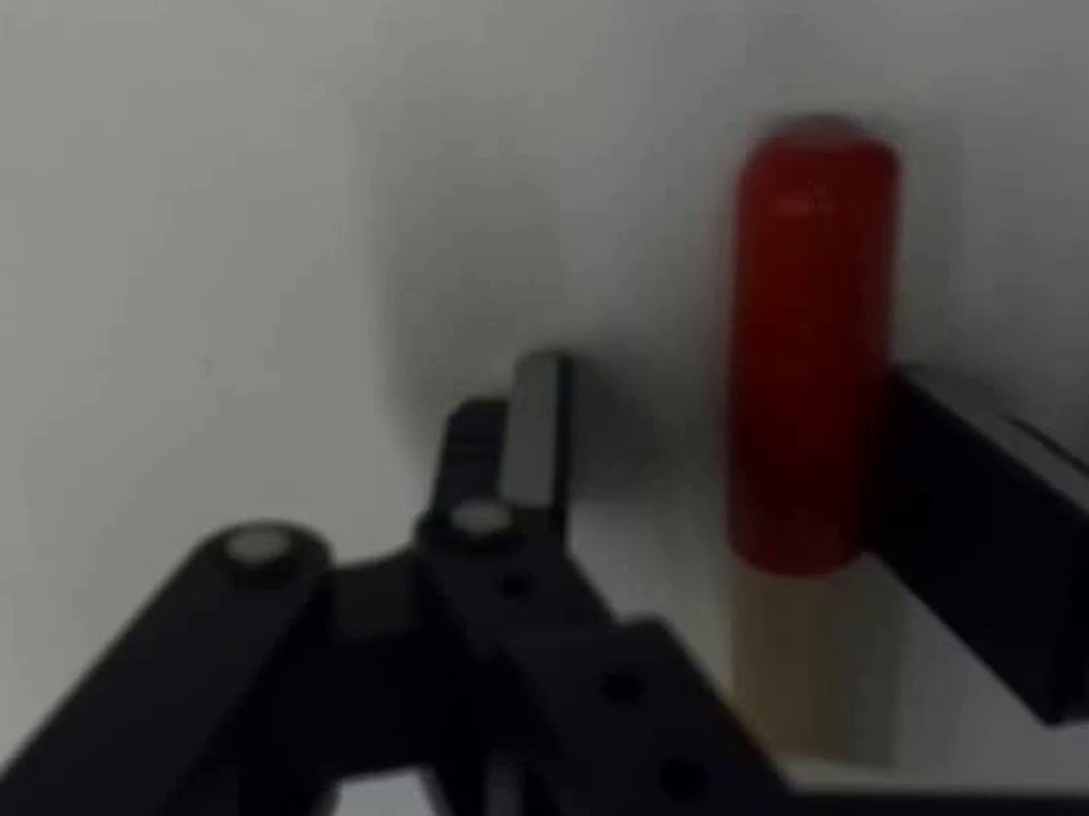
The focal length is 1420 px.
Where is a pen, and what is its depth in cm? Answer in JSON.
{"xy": [814, 344], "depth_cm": 14.8}
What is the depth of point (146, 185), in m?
0.162
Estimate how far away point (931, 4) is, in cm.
14.8
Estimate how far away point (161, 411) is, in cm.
17.3
